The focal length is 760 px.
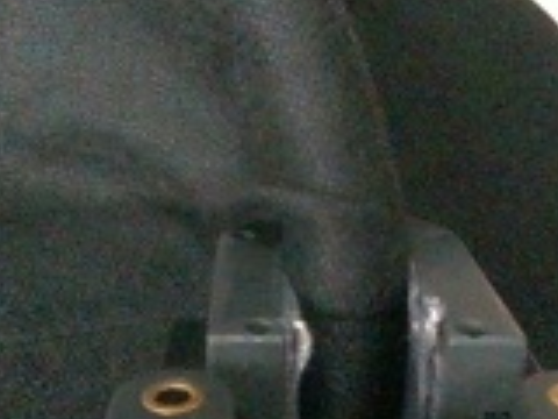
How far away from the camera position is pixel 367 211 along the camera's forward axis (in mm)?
94

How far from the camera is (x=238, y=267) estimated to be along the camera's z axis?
9.7cm

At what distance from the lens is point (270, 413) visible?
0.265 ft

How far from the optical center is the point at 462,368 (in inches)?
3.09

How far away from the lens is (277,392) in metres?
0.081

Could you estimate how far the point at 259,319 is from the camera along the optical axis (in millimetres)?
84

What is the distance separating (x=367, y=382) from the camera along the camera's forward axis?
9.1 cm

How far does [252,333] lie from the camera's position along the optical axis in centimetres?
8.1
